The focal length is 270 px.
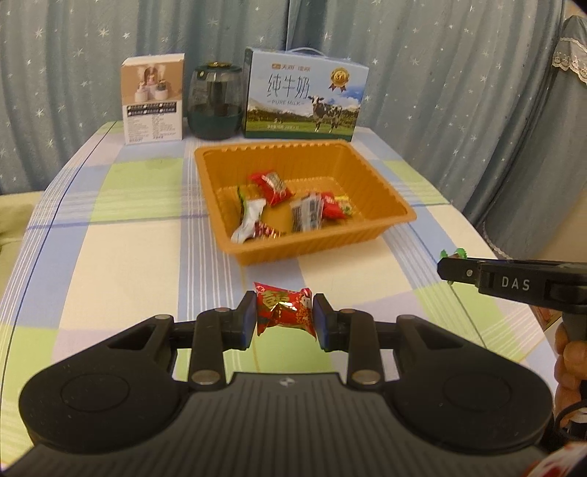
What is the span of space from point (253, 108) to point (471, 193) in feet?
3.58

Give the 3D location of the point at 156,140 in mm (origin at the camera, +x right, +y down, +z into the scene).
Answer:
(-282, -200, 525)

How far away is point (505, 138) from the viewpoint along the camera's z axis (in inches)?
37.89

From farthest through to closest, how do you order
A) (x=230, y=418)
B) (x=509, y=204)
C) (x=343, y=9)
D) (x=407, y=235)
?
1. (x=509, y=204)
2. (x=343, y=9)
3. (x=407, y=235)
4. (x=230, y=418)

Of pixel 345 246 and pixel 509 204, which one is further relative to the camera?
pixel 509 204

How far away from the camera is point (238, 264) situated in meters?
0.33

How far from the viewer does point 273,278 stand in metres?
0.32

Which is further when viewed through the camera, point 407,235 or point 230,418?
point 407,235

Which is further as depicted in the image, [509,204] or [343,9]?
[509,204]

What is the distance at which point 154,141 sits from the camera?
20.71 inches

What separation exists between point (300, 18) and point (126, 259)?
75.6 centimetres

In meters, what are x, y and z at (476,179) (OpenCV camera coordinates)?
(0.877, -0.245, 1.031)

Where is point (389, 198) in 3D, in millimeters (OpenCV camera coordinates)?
(153, -51, 389)

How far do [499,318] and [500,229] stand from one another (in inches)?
42.96

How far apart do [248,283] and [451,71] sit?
107.8 cm

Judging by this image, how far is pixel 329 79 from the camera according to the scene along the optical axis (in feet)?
1.76

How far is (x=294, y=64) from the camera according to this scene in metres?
0.50

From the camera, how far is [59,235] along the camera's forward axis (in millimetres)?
298

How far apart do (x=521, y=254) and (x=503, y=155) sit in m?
0.51

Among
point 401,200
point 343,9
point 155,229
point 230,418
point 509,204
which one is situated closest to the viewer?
point 230,418

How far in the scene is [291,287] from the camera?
12.36 inches

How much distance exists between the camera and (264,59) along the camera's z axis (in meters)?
0.48

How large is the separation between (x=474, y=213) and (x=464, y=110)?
0.62 m
